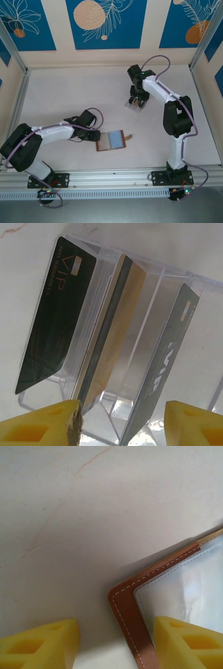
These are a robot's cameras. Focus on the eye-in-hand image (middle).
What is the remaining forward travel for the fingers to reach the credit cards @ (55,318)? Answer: ~5.1 cm
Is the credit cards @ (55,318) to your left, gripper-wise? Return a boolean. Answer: True
